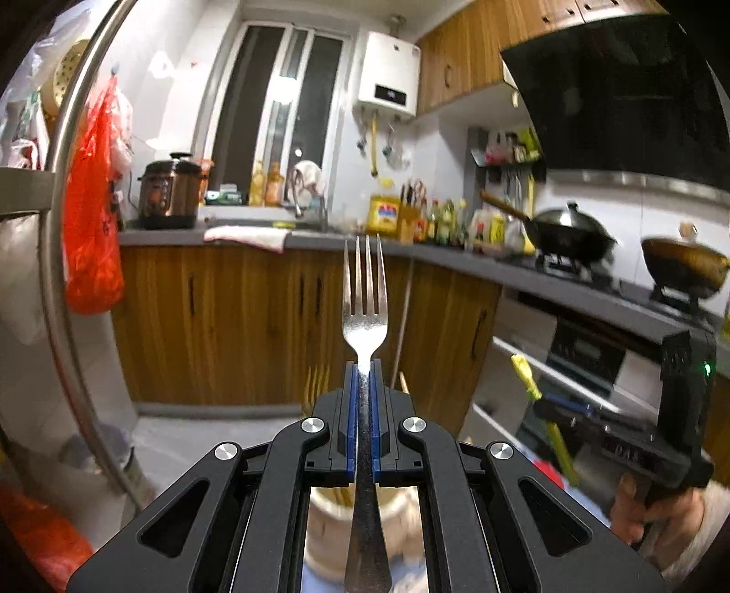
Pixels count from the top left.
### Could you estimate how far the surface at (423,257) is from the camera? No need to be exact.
40 inches

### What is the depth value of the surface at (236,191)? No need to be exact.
54 inches

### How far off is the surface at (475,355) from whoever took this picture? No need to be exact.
31 inches

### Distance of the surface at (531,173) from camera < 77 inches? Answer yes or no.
yes

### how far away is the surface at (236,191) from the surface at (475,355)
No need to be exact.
56 inches

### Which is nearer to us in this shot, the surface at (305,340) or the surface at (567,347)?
the surface at (567,347)

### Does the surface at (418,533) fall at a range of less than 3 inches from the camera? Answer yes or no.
no

